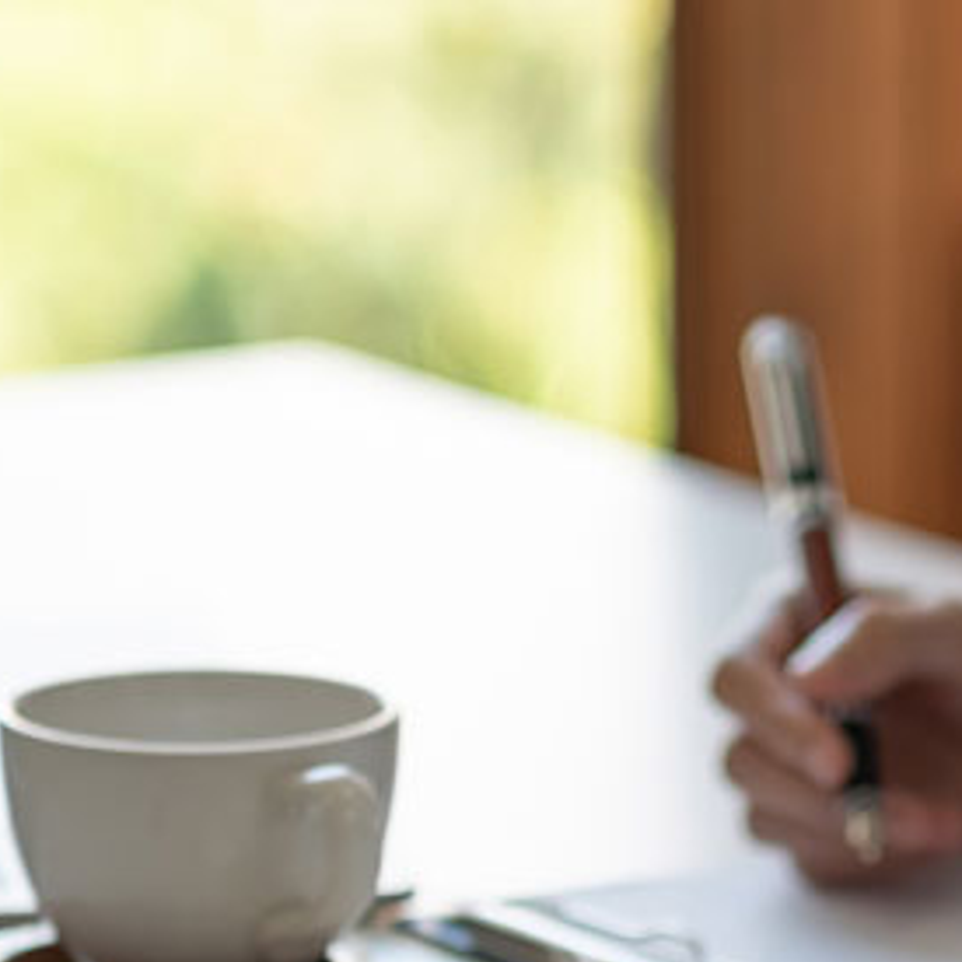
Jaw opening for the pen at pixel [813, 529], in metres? Close to 0.012 metres.
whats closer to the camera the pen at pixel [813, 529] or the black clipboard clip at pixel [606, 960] Should be the black clipboard clip.
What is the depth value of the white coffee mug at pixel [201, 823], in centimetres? Looks like 114.7 centimetres.
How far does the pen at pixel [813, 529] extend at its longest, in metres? close to 0.153 metres
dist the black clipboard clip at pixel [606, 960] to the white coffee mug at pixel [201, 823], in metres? About 0.115 metres, straight-line.
